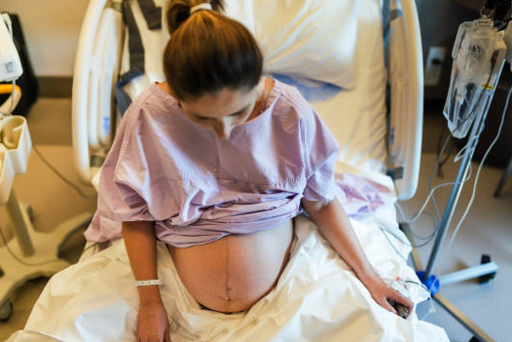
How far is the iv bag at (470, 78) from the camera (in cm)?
123.1
